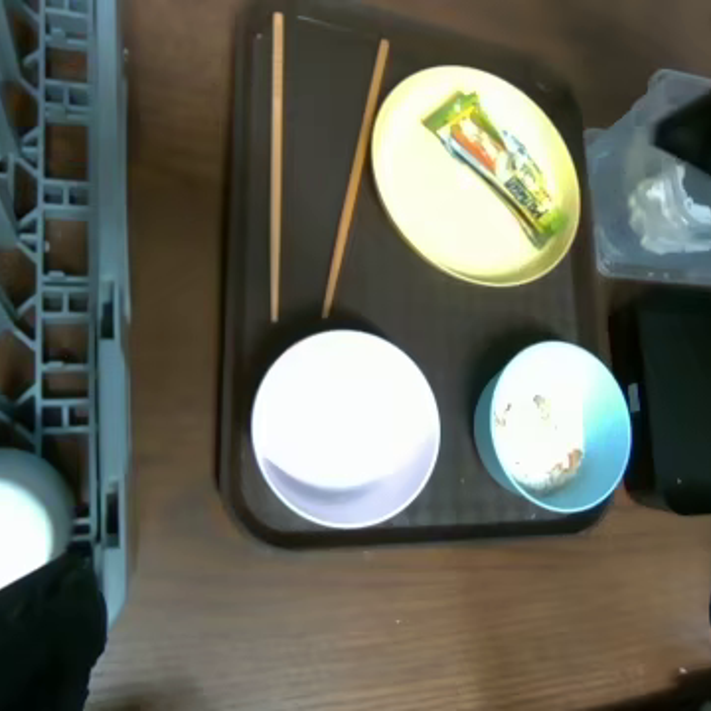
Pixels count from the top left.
Question: What lateral correction lines the TCP up with the light-blue bowl at pixel (x=553, y=368)? No need to be exact.
Answer: right 12 cm

Question: What lateral correction lines the TCP up with the white bowl at pixel (x=346, y=421)? No need to be exact.
Answer: left 3 cm

Question: Along the direction of approach, how far does the white bowl at pixel (x=346, y=421) lie ahead of the tips? No need to be exact.
Answer: ~30 cm

Question: Along the approach direction, how far must the gripper still advance to reach the light-blue bowl at pixel (x=553, y=368)? No need to be exact.
Answer: ~36 cm

